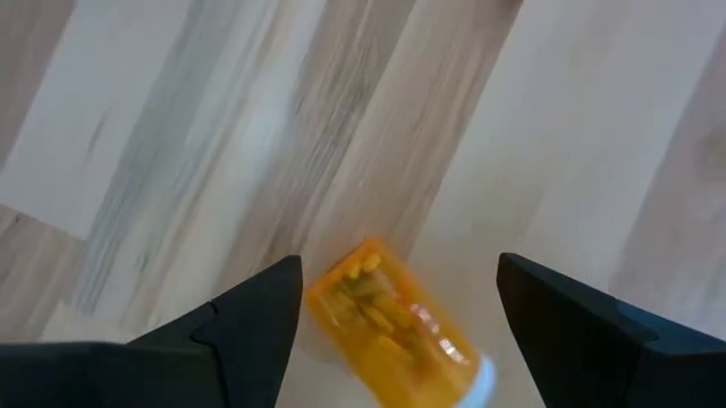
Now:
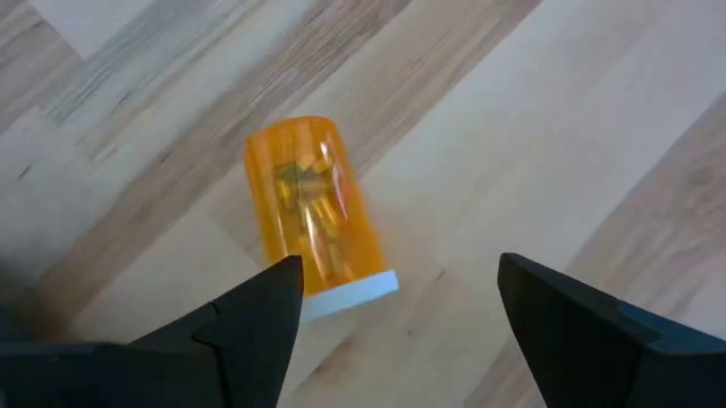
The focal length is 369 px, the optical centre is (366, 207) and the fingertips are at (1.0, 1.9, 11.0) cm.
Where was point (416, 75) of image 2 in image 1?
[423, 136]
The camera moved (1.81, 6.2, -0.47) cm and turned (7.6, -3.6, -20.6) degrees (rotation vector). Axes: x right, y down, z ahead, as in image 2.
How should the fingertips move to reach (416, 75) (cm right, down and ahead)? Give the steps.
Match in image 1: (423, 136)
Lens distortion: small
Without the rotation = (423, 136) rotated by (-7.6, 3.6, 20.6) degrees = (458, 213)
Shift in y = 213 - 75 = 138 px
Pixels from centre = 213 - 207 = 6 px
Depth = (focal length * move down - pixels from centre * move ahead) / shift = (369 * 6.2 - 6 * (-0.47)) / 138 = (2287.8 - (-2.82)) / 138 = 2290.62 / 138 = 16.6 cm
Right of the camera = (x - centre x) * depth / focal length = (416 - 366) * 16.6 / 369 = 2.2 cm
Down from the camera = (y - centre y) * depth / focal length = (75 - 207) * 16.6 / 369 = -5.9 cm
From the fingertips = (right, down, depth) - fingertips = (2.2, -5.9, 16.6) - (1.0, 1.9, 11.0) = (1.2, -7.8, 5.6) cm
Would closing now pinch that exact spot? no
